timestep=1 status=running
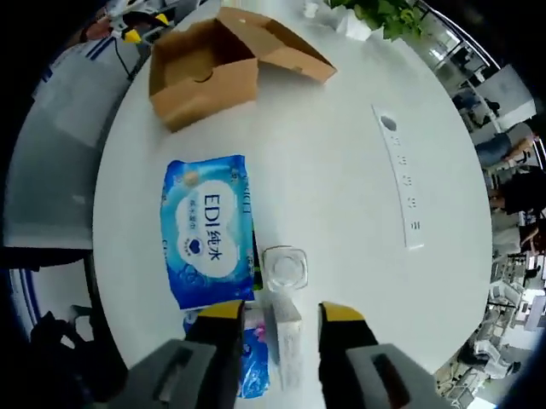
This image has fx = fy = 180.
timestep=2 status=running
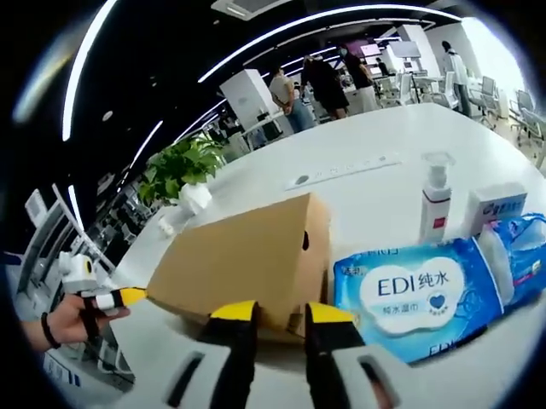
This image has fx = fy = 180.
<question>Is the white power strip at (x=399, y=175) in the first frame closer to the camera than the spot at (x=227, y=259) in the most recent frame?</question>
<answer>No.</answer>
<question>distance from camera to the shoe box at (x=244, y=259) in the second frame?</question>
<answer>15.5cm.</answer>
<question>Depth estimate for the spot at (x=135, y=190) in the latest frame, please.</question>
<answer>437.3cm.</answer>
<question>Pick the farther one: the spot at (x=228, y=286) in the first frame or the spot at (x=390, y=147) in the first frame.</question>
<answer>The spot at (x=390, y=147) in the first frame.</answer>
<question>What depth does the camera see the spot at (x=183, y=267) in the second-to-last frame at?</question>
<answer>17.9cm.</answer>
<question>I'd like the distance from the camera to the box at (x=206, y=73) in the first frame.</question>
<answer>15.7cm.</answer>
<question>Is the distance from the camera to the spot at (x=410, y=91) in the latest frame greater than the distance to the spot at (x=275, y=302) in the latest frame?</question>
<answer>Yes.</answer>
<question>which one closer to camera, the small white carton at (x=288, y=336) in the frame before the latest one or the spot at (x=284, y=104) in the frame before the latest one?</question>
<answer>The small white carton at (x=288, y=336) in the frame before the latest one.</answer>
